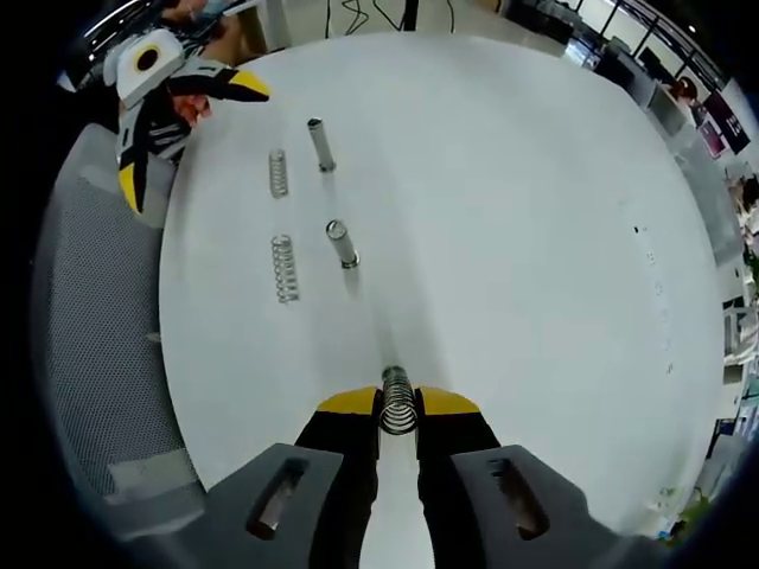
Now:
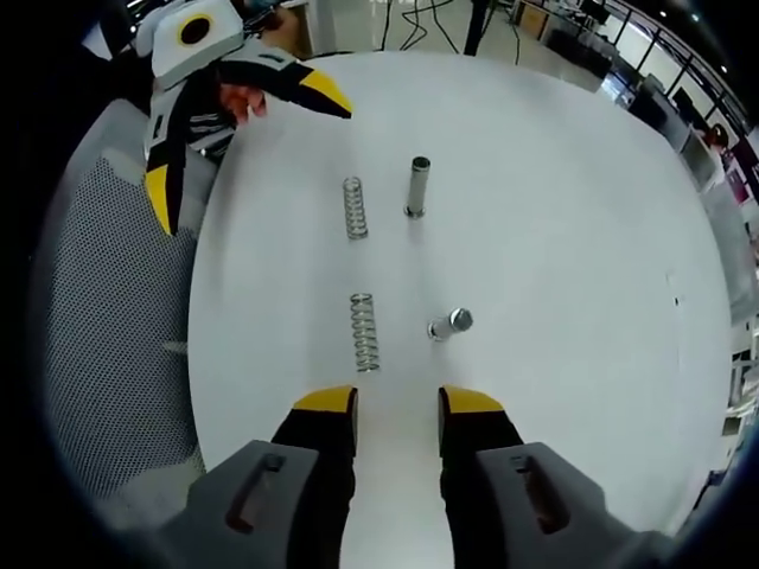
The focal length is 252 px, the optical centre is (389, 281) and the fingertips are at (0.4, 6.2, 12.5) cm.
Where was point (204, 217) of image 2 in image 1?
[168, 209]
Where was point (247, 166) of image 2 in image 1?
[200, 159]
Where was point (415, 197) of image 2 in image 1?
[321, 153]
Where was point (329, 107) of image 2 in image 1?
[252, 96]
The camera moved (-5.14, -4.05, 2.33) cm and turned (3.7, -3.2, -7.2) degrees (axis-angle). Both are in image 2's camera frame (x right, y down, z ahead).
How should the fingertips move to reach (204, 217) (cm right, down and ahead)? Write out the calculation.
Match in image 1: (168, 209)
Lens distortion: too large to triangulate
Depth by eye ~ 20.3 cm
Right of the camera ~ -19.1 cm
Down from the camera ~ -6.6 cm
Offset = (right, down, depth) - fingertips = (-19.1, -6.6, 20.3) - (0.4, 6.2, 12.5) = (-19.5, -12.8, 7.8) cm
Is that point where the fingertips would close? no
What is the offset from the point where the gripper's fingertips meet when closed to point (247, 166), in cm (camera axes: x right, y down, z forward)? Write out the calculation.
Match in image 1: (200, 159)
Lens distortion: too large to triangulate
Depth by eye ~ 22.0 cm
Right of the camera ~ -15.3 cm
Down from the camera ~ -12.4 cm
Offset = (right, down, depth) - fingertips = (-15.3, -12.4, 22.0) - (0.4, 6.2, 12.5) = (-15.7, -18.6, 9.5) cm
Is that point where the fingertips would close? no
